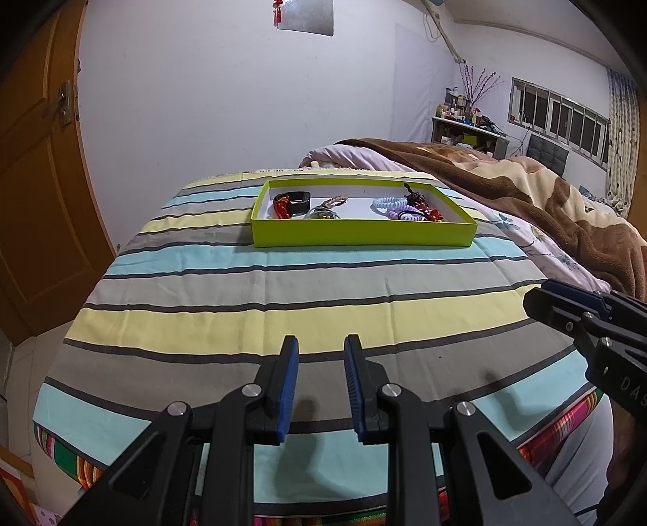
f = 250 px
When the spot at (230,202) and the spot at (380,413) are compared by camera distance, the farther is the spot at (230,202).
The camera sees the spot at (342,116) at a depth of 141.2 centimeters.
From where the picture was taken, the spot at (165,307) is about 19.4 centimeters away.
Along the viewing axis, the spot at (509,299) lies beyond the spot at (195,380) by 6.7 centimeters.
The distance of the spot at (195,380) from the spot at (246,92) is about 138.9 centimeters.
